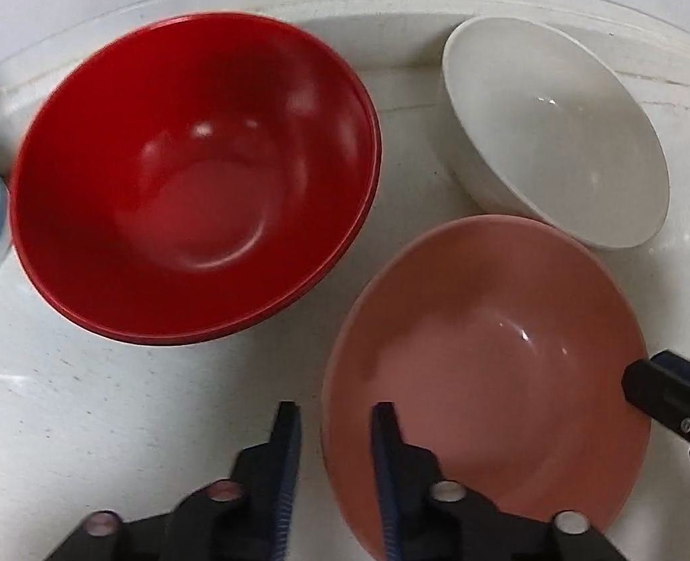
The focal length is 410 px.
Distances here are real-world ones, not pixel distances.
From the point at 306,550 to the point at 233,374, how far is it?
0.257 feet

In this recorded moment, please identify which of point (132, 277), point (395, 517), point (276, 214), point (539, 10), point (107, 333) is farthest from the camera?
point (539, 10)

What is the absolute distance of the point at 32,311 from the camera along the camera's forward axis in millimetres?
146

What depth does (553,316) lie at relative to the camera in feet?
0.49

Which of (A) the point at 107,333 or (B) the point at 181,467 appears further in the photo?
(B) the point at 181,467

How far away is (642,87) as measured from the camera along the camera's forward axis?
9.98 inches

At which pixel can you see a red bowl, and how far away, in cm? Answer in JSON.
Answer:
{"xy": [198, 170], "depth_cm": 15.6}

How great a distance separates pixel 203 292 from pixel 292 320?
41 millimetres

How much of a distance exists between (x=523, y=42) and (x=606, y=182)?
0.288 feet

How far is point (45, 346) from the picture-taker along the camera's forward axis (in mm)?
143

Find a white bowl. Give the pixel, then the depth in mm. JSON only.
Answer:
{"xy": [554, 123], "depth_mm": 214}

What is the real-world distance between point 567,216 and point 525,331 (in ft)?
0.28

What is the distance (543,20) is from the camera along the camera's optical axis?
0.609 feet

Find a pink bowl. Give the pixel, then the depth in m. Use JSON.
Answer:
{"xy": [493, 363], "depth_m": 0.155}

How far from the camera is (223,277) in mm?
144

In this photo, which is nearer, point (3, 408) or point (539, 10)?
point (3, 408)

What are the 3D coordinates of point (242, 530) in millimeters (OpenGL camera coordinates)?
(-20, -48, -68)

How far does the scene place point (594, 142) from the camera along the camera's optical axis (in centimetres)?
19.8

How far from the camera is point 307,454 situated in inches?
5.91

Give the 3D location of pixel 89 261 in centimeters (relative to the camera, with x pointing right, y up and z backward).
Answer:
(-8.5, 0.8, -11.8)
